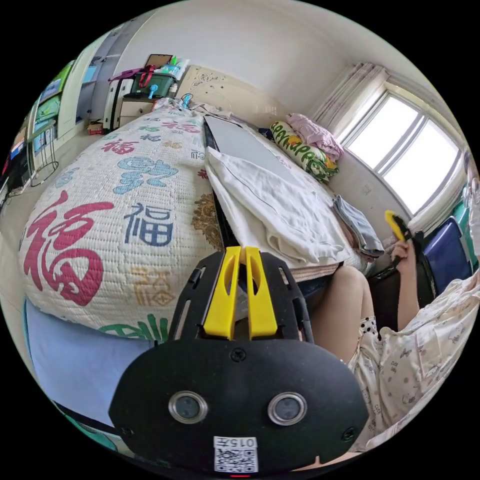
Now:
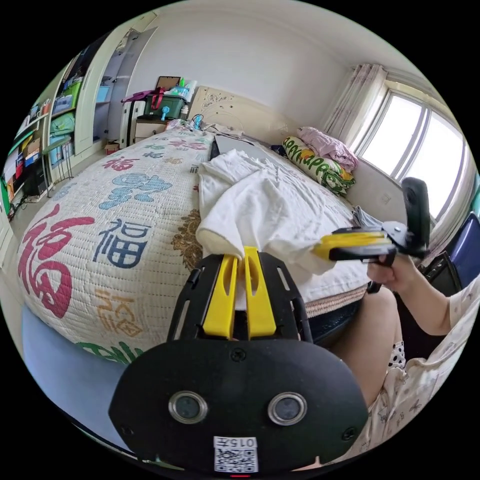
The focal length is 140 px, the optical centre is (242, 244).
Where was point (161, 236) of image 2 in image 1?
[182, 218]
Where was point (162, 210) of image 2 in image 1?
[176, 195]
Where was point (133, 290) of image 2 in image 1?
[170, 264]
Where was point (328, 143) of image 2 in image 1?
[316, 133]
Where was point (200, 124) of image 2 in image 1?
[188, 103]
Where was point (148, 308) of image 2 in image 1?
[183, 277]
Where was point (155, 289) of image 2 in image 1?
[187, 261]
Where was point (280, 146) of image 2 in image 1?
[267, 130]
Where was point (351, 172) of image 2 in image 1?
[336, 161]
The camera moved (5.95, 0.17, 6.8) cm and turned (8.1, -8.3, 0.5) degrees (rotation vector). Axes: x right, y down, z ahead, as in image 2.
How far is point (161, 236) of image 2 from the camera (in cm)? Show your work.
Match in image 1: (182, 218)
Lens distortion: too large to triangulate
Depth ≈ 22.1 cm
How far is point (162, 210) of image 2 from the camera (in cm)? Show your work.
Match in image 1: (176, 195)
Lens distortion: too large to triangulate
Depth ≈ 26.4 cm
